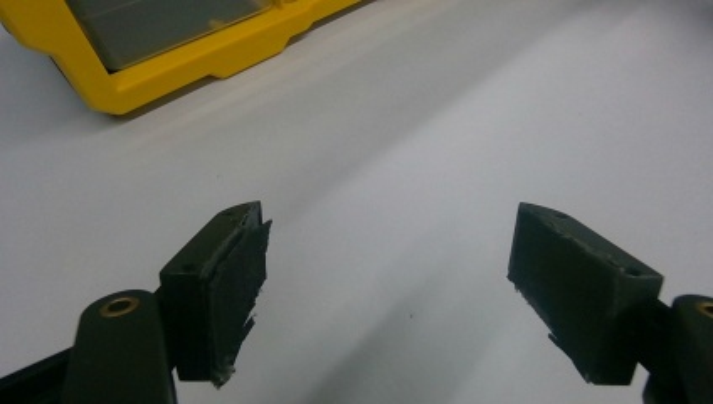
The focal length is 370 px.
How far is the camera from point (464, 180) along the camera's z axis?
0.211 m

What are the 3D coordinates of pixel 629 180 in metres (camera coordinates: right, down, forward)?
(0.166, -0.012, 0.217)

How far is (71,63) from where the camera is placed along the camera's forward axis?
0.595 feet

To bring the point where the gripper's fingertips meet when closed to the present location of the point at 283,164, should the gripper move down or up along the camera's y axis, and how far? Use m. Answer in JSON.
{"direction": "up", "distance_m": 0.028}

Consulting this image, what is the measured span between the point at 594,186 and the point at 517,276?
157 millimetres

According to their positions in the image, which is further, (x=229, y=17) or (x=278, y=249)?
(x=229, y=17)

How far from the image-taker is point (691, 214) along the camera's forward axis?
20.6 cm

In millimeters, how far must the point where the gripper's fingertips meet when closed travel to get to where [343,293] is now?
69

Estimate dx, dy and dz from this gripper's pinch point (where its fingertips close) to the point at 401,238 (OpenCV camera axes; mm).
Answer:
(13, 12, 75)

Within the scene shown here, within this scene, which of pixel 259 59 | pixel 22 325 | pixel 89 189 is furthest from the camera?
pixel 259 59

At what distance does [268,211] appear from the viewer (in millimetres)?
193

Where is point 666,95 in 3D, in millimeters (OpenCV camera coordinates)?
(231, -78, 267)

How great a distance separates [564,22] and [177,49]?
31.6cm

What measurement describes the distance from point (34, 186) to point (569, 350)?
250 mm

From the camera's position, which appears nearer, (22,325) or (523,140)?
(22,325)

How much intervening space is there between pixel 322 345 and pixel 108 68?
0.638 ft

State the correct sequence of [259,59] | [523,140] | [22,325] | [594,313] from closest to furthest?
1. [594,313]
2. [22,325]
3. [523,140]
4. [259,59]

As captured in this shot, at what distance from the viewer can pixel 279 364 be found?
5.93 inches

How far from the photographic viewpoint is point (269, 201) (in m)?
0.196

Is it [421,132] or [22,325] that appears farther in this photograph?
[421,132]

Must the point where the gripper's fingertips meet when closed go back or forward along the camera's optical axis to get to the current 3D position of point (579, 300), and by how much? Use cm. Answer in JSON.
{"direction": "back", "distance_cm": 3.8}

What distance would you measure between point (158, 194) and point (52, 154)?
0.071 m

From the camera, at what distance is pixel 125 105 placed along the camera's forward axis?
0.693 ft

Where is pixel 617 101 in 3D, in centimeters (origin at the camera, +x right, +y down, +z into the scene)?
(18.9, -7.1, 25.9)

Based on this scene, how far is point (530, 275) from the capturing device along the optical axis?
9.0 cm

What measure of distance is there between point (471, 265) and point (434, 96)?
12.6cm

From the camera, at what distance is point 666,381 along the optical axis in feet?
0.202
